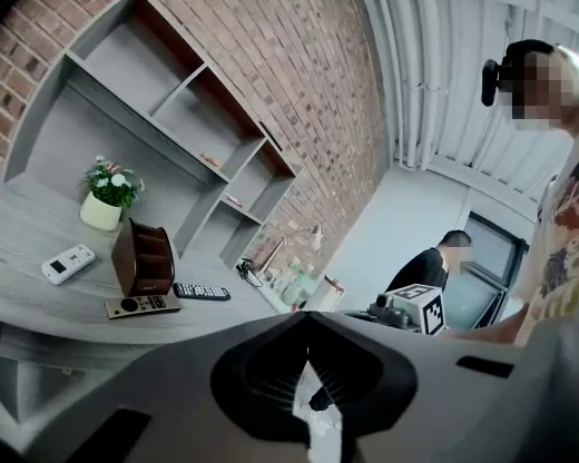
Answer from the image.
Q: Between the point at (x=163, y=263) and the point at (x=405, y=101), which is nearer the lens?
A: the point at (x=163, y=263)
Q: How far into the scene is the point at (x=325, y=102), counting from the camera? Say it as you would aloud.
A: eighty-two centimetres
Q: Report the depth value at the point at (x=355, y=187). Say it as you would aloud.
A: one hundred fifty-five centimetres
